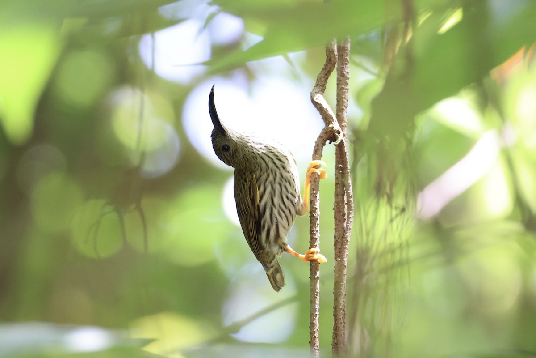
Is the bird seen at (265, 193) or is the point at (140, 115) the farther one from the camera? The point at (140, 115).
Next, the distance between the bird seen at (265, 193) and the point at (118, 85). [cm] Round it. 23 centimeters.
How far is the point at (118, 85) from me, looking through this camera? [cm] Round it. 60 centimeters.
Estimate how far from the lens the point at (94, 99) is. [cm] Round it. 61 centimeters.
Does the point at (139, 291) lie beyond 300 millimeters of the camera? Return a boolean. True
